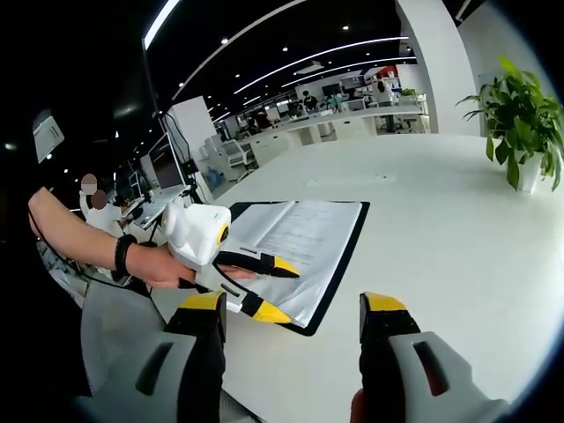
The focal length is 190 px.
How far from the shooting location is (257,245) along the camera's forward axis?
393mm

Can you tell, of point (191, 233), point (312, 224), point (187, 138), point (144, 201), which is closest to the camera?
point (191, 233)

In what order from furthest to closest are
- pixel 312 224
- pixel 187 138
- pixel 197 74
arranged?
pixel 187 138 → pixel 197 74 → pixel 312 224

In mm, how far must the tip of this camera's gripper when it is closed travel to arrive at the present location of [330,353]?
121

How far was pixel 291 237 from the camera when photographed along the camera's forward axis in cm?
38.0

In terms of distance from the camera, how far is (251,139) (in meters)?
3.199

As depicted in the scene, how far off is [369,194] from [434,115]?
8.374 ft

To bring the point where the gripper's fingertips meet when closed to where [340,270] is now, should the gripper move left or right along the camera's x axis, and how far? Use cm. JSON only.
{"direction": "right", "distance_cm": 7.7}

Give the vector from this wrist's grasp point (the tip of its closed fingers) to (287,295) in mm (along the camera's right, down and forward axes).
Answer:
(-7, 56, 131)

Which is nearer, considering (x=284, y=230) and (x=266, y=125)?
(x=284, y=230)

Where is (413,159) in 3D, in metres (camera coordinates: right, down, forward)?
(0.436, -0.198, 0.525)

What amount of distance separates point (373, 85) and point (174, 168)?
4.666 meters

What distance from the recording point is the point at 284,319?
0.208 metres

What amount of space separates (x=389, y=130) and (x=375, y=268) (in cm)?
448.7

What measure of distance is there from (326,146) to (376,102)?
12.862 ft

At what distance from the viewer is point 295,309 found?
0.233m

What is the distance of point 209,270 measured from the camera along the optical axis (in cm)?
20.7

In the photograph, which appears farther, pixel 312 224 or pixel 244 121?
pixel 244 121

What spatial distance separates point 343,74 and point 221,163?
16.154ft

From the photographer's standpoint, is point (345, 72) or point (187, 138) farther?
point (345, 72)

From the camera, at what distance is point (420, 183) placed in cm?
39.4

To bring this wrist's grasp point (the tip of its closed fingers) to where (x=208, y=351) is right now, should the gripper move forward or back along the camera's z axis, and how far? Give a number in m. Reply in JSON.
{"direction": "back", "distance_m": 0.068}

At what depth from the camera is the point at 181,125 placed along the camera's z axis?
3.606m

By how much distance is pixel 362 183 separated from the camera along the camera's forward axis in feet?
1.612

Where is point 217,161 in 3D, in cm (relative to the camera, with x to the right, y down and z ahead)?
(-157.8, -117.8, 373.8)

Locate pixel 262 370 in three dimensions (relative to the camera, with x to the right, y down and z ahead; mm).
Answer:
(-34, 196, 173)

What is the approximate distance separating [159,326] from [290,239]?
0.349 metres
